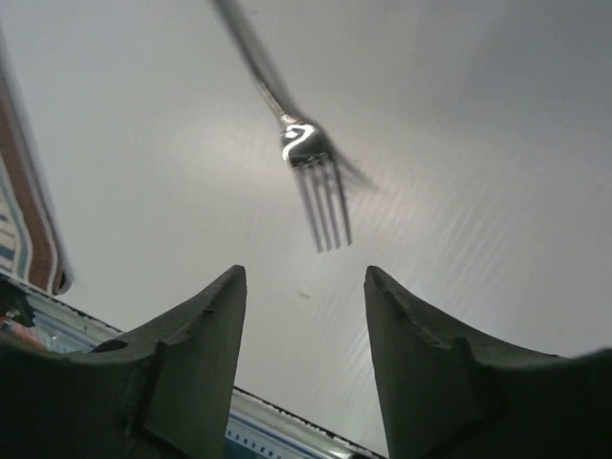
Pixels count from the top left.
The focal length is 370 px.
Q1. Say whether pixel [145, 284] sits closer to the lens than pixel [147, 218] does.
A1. nope

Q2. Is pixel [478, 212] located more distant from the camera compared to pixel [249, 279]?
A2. nope

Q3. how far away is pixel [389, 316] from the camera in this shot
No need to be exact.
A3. about 11 centimetres

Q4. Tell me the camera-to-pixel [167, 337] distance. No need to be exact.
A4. about 8 centimetres

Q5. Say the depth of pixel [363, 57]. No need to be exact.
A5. about 16 centimetres

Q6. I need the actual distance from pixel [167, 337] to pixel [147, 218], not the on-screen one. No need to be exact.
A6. about 22 centimetres

